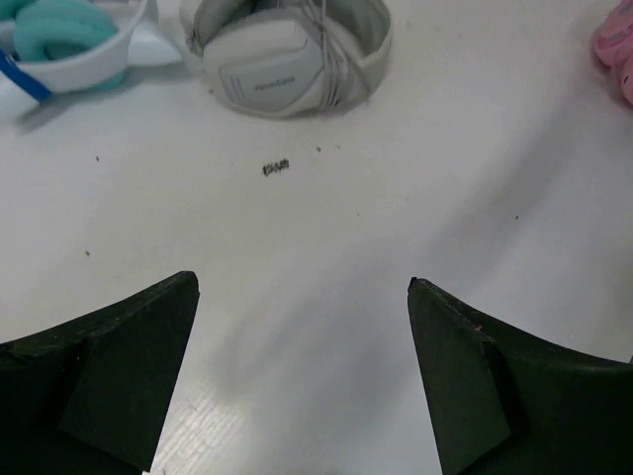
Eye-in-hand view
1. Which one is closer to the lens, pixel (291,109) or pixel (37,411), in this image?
pixel (37,411)
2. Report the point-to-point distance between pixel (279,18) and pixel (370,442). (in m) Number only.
0.365
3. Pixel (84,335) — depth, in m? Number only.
0.085
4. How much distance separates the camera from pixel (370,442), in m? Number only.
0.316
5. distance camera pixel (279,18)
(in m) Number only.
0.331
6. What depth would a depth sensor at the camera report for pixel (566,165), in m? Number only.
0.435
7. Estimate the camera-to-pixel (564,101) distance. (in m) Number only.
0.467
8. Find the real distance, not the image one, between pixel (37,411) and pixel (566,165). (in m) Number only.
0.509
